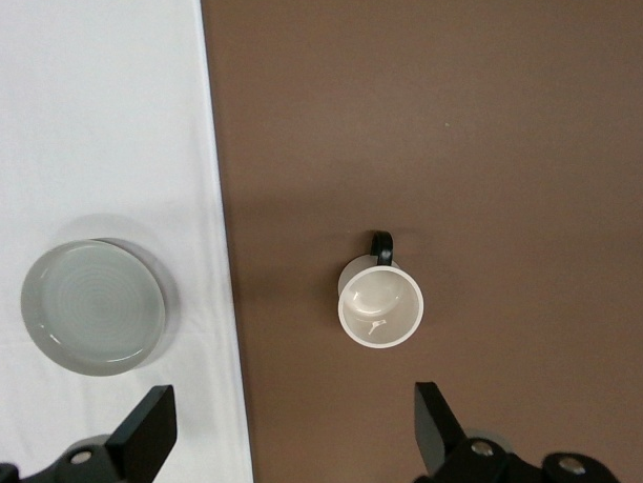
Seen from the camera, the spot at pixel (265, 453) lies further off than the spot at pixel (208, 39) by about 10 centimetres.
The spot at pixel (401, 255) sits 53 centimetres from the camera.
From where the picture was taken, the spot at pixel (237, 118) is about 50 centimetres away.
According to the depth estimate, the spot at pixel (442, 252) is 53 centimetres from the camera.
